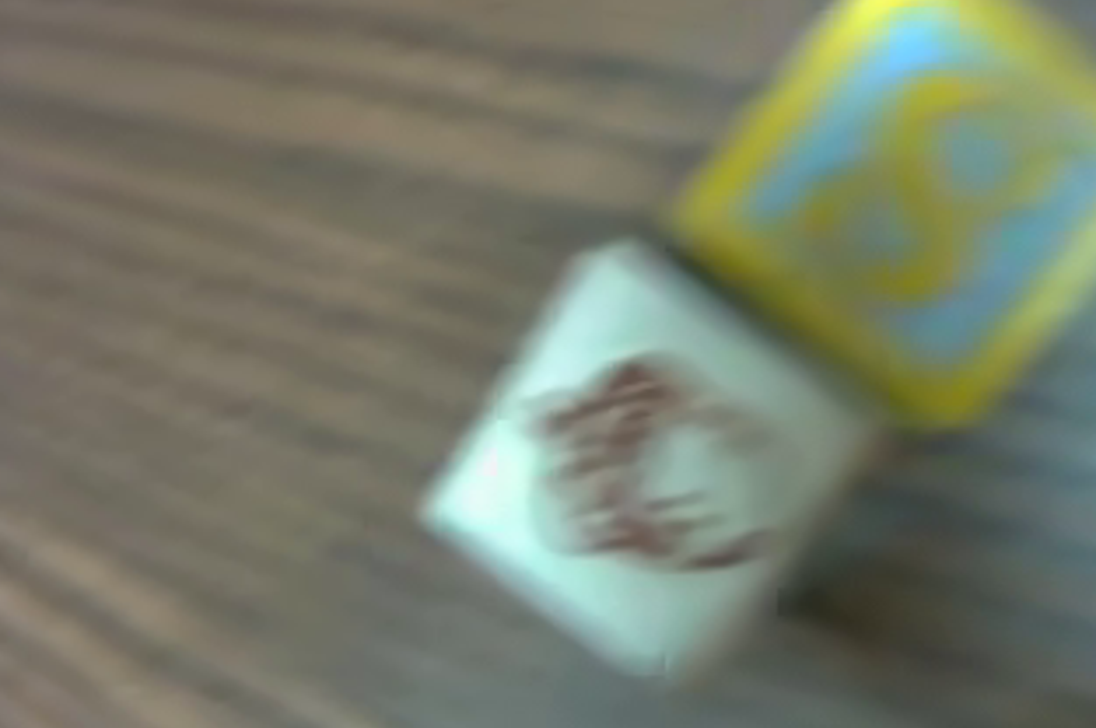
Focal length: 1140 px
* **the white picture cube width:** 0.031 meters
* **distance camera to the white picture cube:** 0.101 meters
